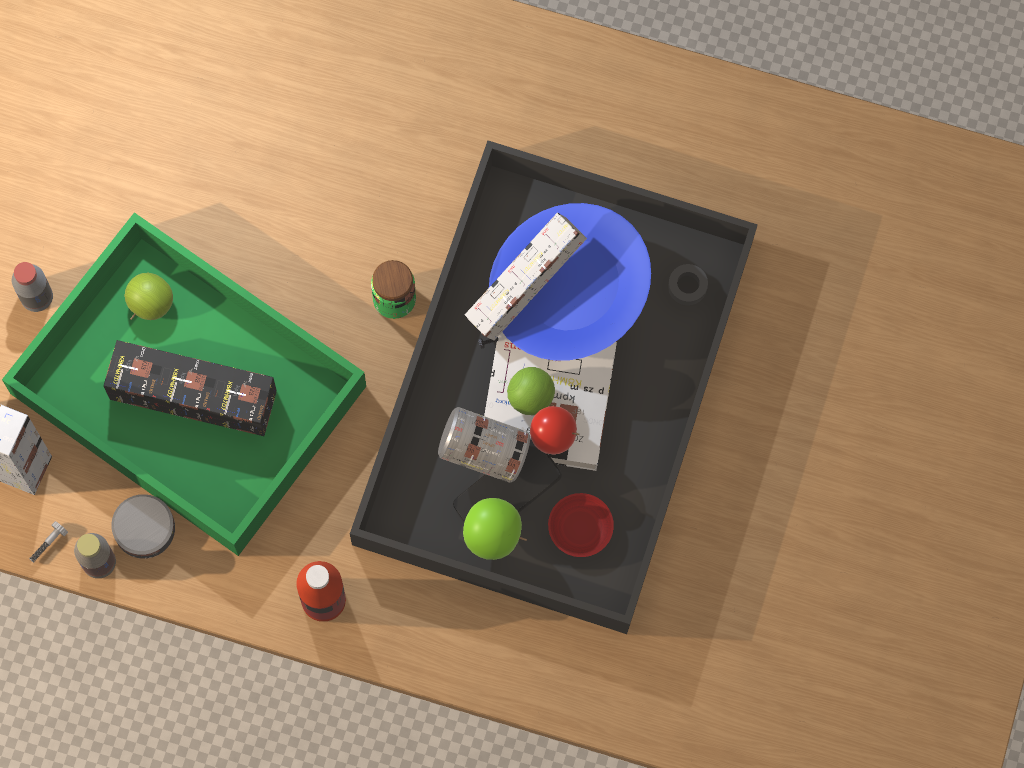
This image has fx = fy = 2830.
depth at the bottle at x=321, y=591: 3.76 m
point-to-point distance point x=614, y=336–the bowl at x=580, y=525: 0.27 m
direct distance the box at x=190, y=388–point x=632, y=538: 0.65 m
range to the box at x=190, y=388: 3.90 m
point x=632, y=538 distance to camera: 3.92 m
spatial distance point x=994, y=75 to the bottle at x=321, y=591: 1.91 m
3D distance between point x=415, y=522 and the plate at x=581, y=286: 0.40 m
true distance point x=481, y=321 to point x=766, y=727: 0.68 m
